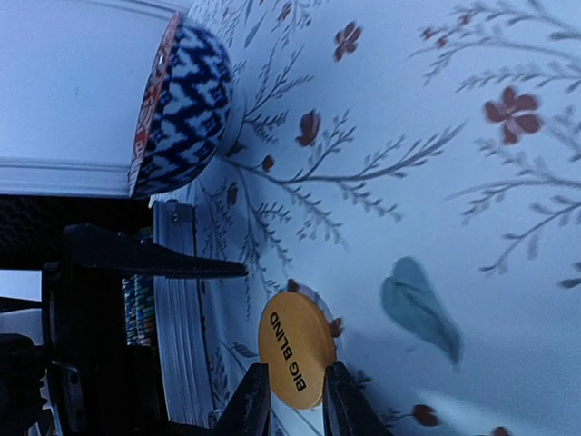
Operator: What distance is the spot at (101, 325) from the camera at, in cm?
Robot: 12.8 centimeters
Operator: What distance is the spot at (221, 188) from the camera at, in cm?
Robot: 19.5 centimeters
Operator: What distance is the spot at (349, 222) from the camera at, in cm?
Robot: 10.0 centimeters
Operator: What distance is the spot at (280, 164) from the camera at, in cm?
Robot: 13.9 centimeters
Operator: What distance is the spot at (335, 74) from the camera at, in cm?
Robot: 11.1 centimeters
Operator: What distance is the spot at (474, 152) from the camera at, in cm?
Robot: 6.5 centimeters
